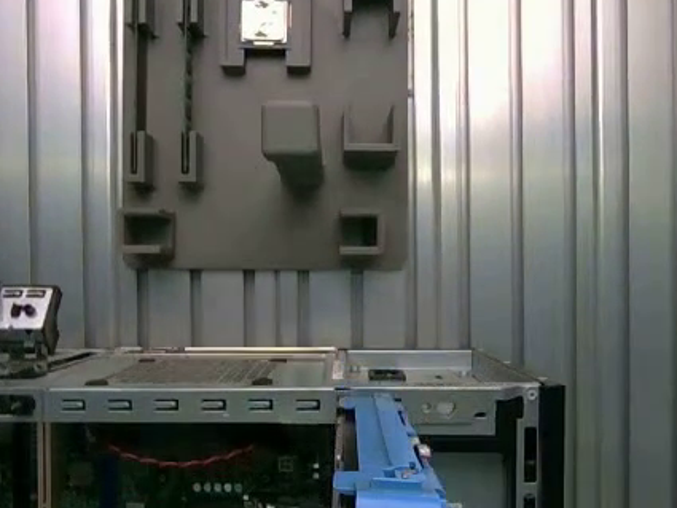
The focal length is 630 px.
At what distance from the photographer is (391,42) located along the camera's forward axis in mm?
463

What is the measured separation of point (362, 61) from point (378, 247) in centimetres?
14.1

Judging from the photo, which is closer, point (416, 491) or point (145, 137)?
point (416, 491)

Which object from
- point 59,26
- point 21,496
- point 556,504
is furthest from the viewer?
point 59,26

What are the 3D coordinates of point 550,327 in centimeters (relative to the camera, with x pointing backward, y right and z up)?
(-46.0, 15.6, -5.4)

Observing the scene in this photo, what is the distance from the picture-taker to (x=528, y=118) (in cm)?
46.7

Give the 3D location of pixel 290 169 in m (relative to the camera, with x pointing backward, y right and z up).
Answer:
(-0.388, -0.029, 0.051)

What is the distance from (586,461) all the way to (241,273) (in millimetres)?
291

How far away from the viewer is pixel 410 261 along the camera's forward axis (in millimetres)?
463

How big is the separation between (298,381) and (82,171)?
0.853 ft

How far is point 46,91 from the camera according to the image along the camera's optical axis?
0.47 meters

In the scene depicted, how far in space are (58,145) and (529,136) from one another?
1.134 feet

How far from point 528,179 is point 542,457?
0.768 ft

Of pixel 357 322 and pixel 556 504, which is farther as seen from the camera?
pixel 357 322

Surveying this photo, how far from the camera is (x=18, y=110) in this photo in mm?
467

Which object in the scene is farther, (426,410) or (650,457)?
(650,457)

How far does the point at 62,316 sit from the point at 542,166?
1.208 feet

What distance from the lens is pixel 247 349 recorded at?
44.7 centimetres

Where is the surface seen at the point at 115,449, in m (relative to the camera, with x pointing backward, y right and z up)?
(-0.440, -0.158, -0.139)

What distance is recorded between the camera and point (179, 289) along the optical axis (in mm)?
460

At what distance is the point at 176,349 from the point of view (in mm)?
439

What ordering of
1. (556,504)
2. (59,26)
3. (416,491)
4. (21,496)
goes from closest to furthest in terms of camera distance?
(416,491), (556,504), (21,496), (59,26)

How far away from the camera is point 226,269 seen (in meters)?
0.46
